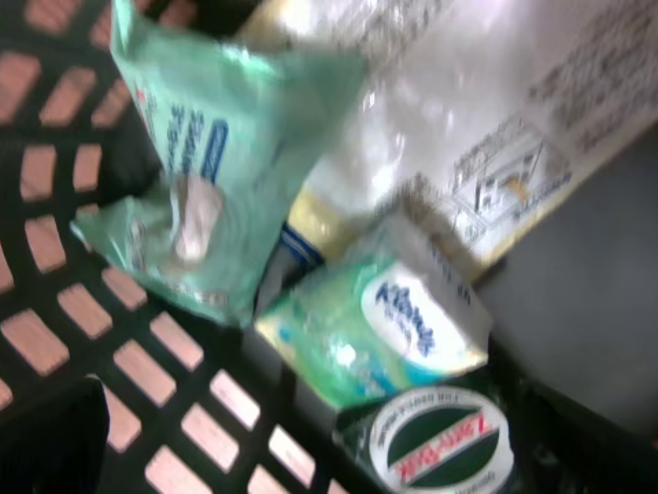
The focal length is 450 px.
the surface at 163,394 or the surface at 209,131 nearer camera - the surface at 209,131
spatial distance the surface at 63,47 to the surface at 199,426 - 14 cm
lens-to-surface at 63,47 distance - 12 cm
